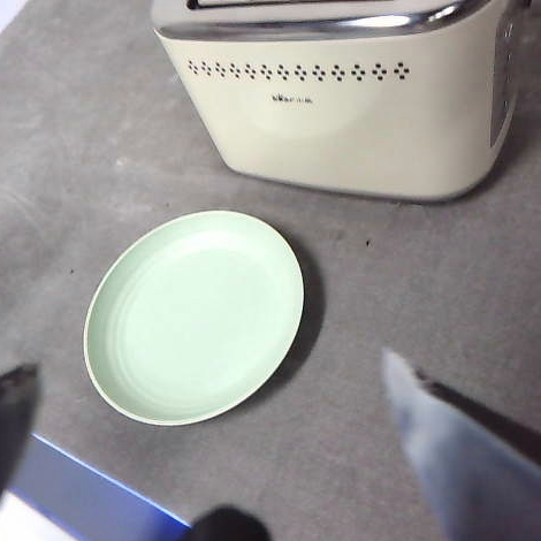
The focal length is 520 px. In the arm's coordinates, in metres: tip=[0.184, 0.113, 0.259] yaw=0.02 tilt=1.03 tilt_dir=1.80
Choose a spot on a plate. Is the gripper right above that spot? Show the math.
Plate: pixel (195, 311)
Where the gripper would land: (347, 540)
Error right in the image ≈ -0.103 m
Error up in the image ≈ 0.180 m
Image right, in the arm's axes = (cos(yaw), sin(yaw)) = (cos(0.02), sin(0.02)) = (1.000, 0.020)
Image up, in the arm's axes = (-sin(yaw), cos(yaw)) = (-0.020, 1.000)
Move = error right × image right + error up × image up = -0.103 × (1.000, 0.020) + 0.180 × (-0.020, 1.000) = (-0.107, 0.178) m
Target = tip + move = (0.184, 0.113) + (-0.107, 0.178) = (0.077, 0.291) m
Length of the move = √((-0.107)² + 0.178²) = 0.208 m
Lined up (within 0.02 m)? 0.208 ≥ 0.02, so no
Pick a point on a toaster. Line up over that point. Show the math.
Toaster: pixel (364, 97)
Where the gripper would land: (347, 540)
Error right in the image ≈ 0.062 m
Error up in the image ≈ 0.239 m
Image right, in the arm's axes = (cos(yaw), sin(yaw)) = (cos(0.02), sin(0.02)) = (1.000, 0.020)
Image up, in the arm's axes = (-sin(yaw), cos(yaw)) = (-0.020, 1.000)
Move = error right × image right + error up × image up = 0.062 × (1.000, 0.020) + 0.239 × (-0.020, 1.000) = (0.057, 0.240) m
Target = tip + move = (0.184, 0.113) + (0.057, 0.240) = (0.241, 0.353) m
Length of the move = √(0.057² + 0.240²) = 0.247 m
Lined up to begin with (within 0.02 m)? 0.247 ≥ 0.02, so no
